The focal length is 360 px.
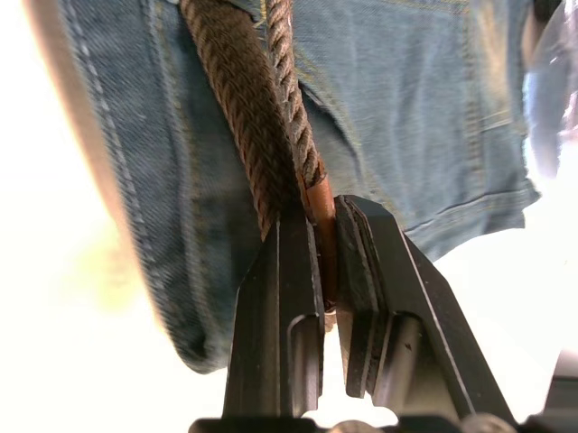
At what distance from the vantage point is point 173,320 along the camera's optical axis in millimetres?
104

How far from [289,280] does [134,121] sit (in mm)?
66

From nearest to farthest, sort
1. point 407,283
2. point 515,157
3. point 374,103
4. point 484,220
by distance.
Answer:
point 407,283
point 374,103
point 484,220
point 515,157

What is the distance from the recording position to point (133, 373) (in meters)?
0.100

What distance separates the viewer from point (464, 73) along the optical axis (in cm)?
26.3

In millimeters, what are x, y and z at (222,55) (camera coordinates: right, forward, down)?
(-19, 99, -44)

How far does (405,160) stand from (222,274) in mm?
139

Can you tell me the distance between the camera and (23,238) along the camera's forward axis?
3.34 inches

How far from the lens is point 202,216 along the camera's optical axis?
0.103 metres

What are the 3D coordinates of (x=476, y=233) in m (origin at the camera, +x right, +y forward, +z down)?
(0.142, 0.270, 0.016)

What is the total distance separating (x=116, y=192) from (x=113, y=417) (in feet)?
0.209

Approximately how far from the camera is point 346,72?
6.40 inches

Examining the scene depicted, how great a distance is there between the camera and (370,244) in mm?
71

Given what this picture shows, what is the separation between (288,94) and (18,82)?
0.215 ft

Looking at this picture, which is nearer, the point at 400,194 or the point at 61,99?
the point at 61,99

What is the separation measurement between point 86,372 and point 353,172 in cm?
12.9

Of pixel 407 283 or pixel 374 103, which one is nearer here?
pixel 407 283

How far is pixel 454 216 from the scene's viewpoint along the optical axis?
0.246 m

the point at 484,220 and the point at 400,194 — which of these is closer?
the point at 400,194

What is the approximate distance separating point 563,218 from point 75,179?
47.1 centimetres

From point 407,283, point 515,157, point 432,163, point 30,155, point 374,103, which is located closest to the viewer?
point 407,283

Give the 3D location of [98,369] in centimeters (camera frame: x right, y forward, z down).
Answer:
(-5.2, 9.5, 4.3)

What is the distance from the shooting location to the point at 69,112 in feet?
0.299
